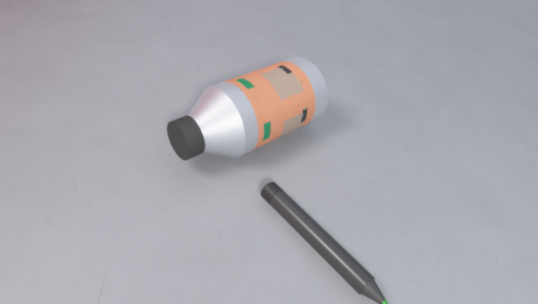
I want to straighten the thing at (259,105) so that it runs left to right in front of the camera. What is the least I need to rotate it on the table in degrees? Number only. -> 41
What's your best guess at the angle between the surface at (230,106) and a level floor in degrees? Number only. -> 40
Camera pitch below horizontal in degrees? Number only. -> 43
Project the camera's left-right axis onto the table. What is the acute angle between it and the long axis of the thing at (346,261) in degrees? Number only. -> 50
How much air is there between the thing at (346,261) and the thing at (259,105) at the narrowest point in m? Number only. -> 0.031
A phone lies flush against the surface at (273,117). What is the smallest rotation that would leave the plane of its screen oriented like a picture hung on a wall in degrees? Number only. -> 24
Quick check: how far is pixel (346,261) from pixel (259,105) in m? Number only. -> 0.125
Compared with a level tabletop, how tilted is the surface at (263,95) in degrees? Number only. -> 30
